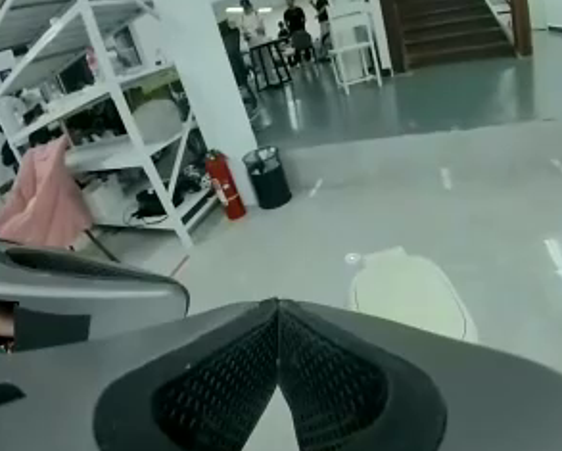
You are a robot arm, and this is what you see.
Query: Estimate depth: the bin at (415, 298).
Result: It's 0.54 m away.
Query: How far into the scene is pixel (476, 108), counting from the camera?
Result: Maybe 1.41 m.
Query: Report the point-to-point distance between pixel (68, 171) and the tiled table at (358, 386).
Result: I can't see the tiled table here.
